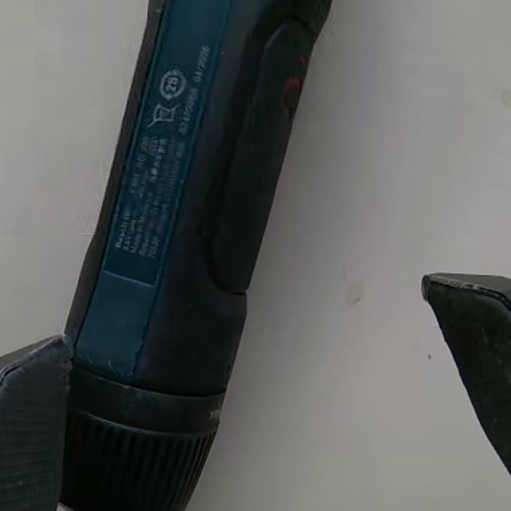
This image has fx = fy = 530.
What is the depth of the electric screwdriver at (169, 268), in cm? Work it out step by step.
Real size ≈ 3.4 cm
Edges: (90, 247), (245, 289)
Size in pixels = sqrt((245 - 90)^2 + (289 - 247)^2) = 161 px
Distance = focal length * real size / size in pixels = 530 * 3.4 / 161 = 11.2 cm
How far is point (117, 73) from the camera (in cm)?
12.6
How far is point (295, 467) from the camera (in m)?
0.132
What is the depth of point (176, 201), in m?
0.103
